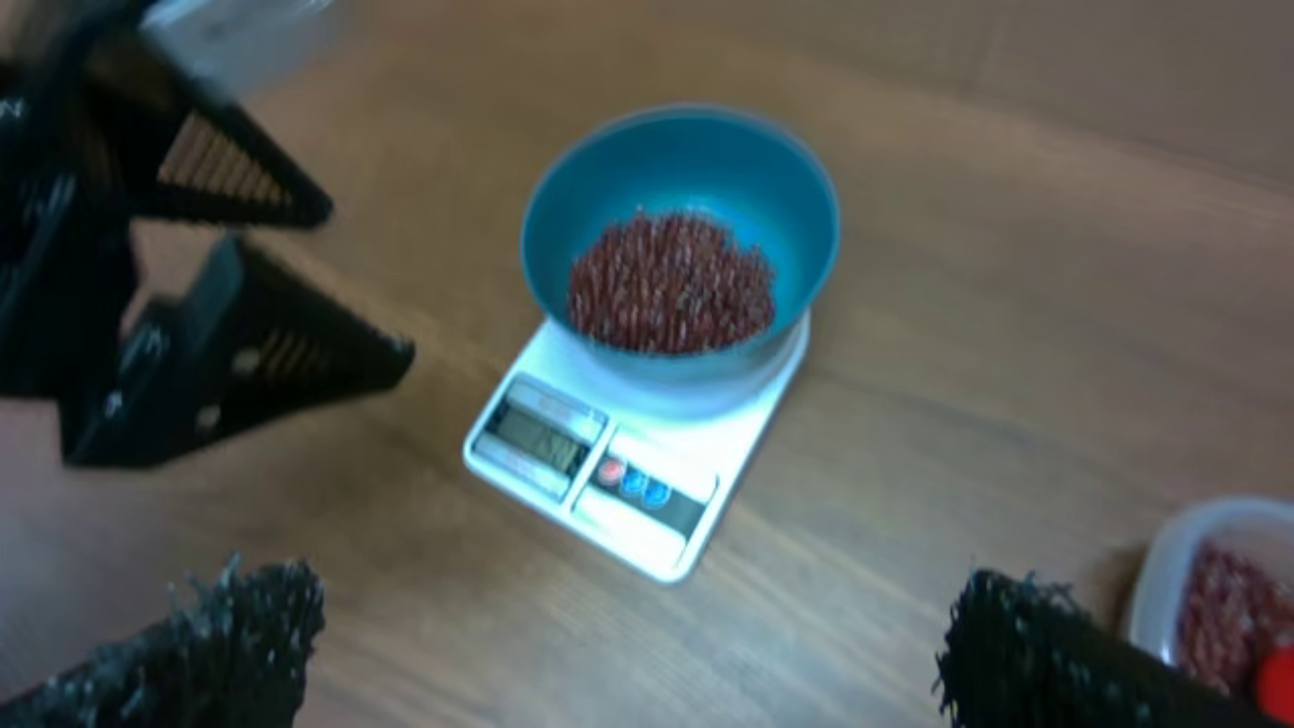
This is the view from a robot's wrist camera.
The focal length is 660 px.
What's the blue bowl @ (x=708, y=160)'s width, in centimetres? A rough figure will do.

Around 16 cm, I'd say.

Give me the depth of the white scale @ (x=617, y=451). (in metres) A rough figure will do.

Somewhere near 0.38 m.

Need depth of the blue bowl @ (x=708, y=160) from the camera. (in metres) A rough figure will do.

The blue bowl @ (x=708, y=160) sits about 0.40 m away.

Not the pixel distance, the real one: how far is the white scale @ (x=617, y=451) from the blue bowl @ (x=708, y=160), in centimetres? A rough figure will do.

Around 19 cm, point to point.

